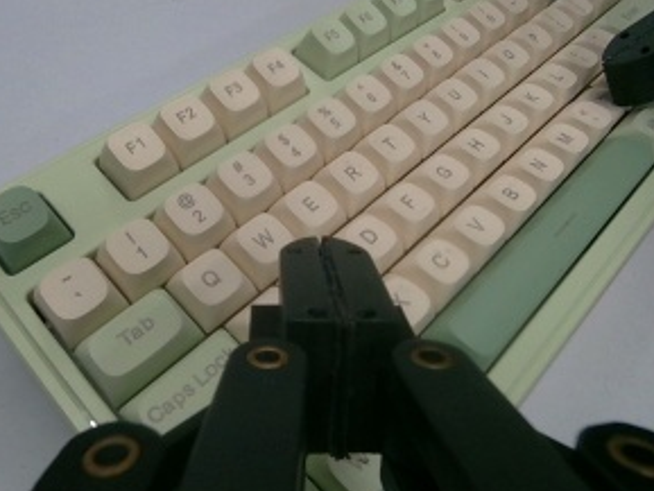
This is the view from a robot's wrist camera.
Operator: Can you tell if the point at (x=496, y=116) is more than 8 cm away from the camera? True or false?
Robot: true
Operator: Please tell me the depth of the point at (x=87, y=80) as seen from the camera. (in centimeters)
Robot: approx. 20.3 cm
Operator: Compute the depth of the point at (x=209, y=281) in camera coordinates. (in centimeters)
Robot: approx. 12.6 cm
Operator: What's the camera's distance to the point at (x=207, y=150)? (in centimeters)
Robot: approx. 15.1 cm
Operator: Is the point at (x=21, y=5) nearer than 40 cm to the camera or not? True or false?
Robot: true
